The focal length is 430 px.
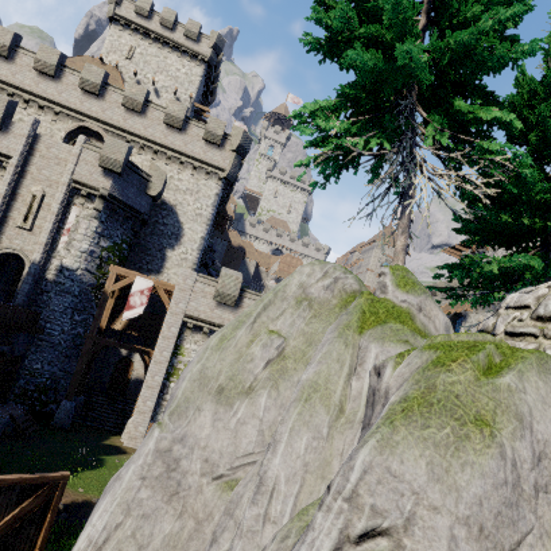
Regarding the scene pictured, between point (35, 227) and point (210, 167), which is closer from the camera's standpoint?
point (35, 227)

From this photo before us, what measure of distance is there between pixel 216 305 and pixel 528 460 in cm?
2486

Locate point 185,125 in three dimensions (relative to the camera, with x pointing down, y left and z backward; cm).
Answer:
(-1104, 671, -3422)

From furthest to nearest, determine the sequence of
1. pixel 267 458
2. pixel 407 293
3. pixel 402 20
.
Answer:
pixel 402 20, pixel 407 293, pixel 267 458

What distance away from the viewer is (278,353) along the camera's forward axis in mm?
6386

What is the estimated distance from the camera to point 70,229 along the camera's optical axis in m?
27.8

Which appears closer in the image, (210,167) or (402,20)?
(402,20)

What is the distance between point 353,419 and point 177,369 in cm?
2306

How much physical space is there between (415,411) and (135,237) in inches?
1270

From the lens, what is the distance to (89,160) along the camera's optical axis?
28.2 meters

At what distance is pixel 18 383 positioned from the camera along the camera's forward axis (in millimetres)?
25727

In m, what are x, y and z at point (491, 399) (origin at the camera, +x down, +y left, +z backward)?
(0.73, -1.26, -2.39)

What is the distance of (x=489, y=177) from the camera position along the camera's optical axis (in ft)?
35.8

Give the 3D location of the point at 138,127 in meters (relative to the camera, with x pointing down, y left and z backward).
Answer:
(-10.63, 9.98, -33.41)

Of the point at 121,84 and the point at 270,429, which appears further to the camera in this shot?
the point at 121,84

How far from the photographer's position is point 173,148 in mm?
33719

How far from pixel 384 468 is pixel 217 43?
5337 cm

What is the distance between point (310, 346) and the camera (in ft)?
21.1

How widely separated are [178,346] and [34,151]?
48.8ft

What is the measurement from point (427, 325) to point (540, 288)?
8.59 feet

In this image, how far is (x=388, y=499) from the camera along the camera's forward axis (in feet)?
6.36

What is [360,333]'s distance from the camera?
5.24m

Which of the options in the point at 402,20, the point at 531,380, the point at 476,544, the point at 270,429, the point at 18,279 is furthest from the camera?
the point at 18,279
